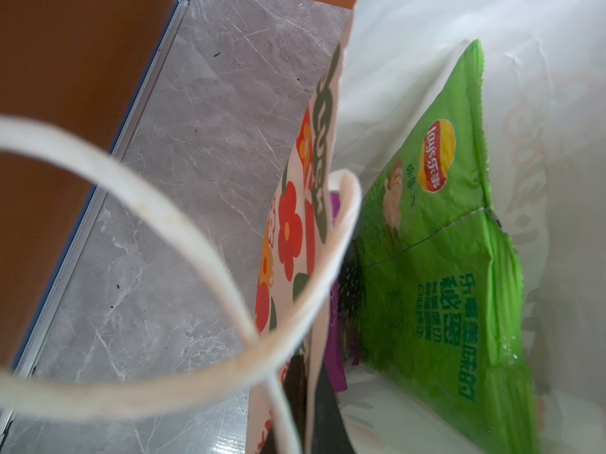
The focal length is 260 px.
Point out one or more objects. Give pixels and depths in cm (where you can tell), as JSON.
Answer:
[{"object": "white cord handle", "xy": [155, 204]}, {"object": "green chip bag", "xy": [438, 275], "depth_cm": 12.9}]

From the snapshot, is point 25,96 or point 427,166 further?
point 25,96

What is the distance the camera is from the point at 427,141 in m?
0.123

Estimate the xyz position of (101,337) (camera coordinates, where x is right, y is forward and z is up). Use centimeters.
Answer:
(-22.3, 29.3, -11.5)

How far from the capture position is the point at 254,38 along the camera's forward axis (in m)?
0.411

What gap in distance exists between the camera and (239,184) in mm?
347

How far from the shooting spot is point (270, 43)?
1.348ft

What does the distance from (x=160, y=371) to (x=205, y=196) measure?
0.638ft

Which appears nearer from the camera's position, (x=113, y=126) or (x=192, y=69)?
(x=113, y=126)

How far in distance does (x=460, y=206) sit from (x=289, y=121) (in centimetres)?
31.2

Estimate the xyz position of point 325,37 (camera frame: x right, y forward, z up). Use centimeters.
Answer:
(3.8, 42.2, 29.4)

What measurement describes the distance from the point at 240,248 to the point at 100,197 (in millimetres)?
188

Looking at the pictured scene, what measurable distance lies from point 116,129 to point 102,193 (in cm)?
9.1

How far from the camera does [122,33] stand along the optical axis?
1.170ft

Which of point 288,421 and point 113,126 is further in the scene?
point 113,126

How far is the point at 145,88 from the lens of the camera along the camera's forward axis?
14.84 inches

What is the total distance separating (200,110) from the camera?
0.372 metres

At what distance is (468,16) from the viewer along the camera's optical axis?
0.347ft
